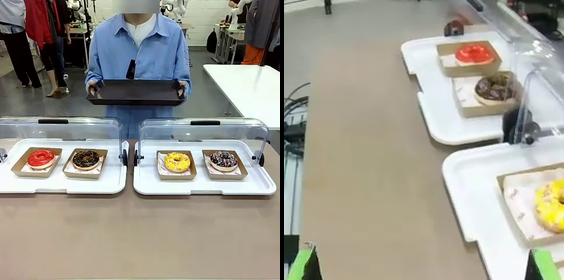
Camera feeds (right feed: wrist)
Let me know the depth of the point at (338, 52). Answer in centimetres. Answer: The depth is 104.8 centimetres.
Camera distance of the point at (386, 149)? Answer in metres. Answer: Its depth is about 0.696 metres.
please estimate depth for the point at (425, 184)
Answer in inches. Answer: That's 24.4 inches.
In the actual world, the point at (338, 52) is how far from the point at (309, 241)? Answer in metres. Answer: They're about 0.657 metres apart.
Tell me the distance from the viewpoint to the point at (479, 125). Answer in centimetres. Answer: 72.8 centimetres from the camera.
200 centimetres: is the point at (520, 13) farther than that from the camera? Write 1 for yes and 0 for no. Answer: 1
